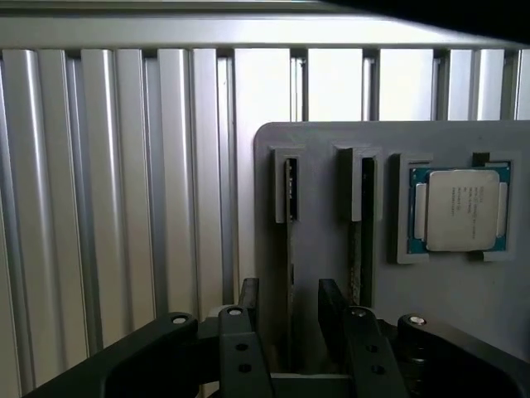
Measured against the square silver processor chip, the ram falls to the left in the image.
In this photo, the way the grey holder at [323, 191] must go, left or right, to reach the square silver processor chip is right.
